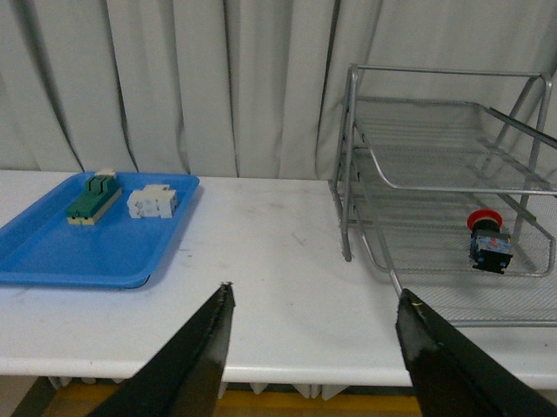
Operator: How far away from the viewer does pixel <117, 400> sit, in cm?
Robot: ~6.0 centimetres
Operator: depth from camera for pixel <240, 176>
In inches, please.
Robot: ~30.8 inches
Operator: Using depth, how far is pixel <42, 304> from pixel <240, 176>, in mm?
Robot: ~449 millimetres
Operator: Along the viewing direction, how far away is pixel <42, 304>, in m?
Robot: ~0.448 metres
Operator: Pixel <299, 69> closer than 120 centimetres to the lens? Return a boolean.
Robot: true
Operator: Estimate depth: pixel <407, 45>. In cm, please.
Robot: ~61.1 centimetres
